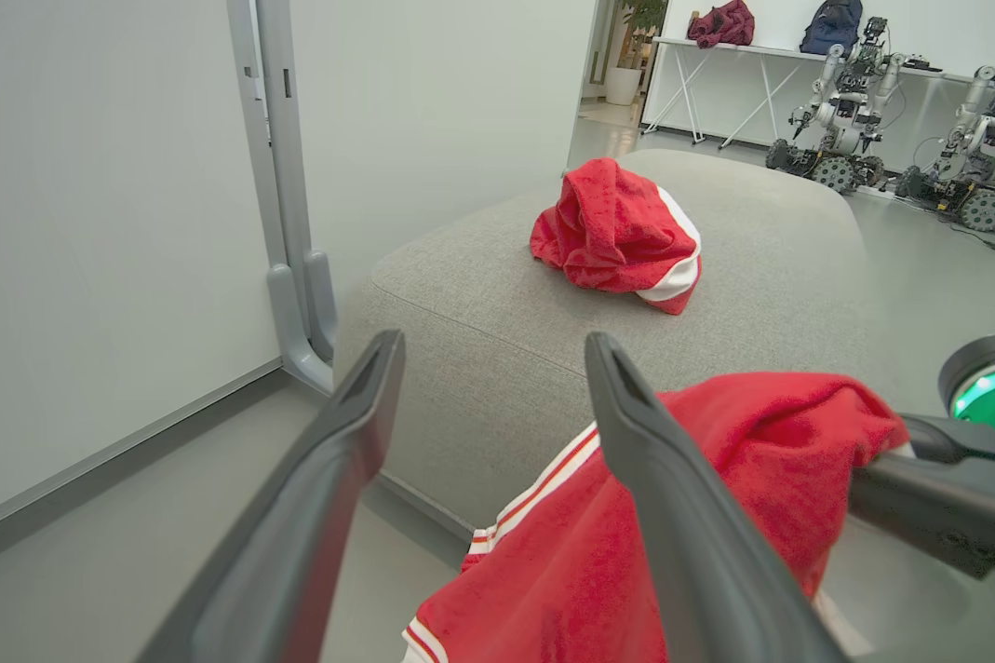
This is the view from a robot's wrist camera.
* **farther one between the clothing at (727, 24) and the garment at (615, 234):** the clothing
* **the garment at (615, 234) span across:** 14 cm
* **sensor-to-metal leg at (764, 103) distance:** 324 cm
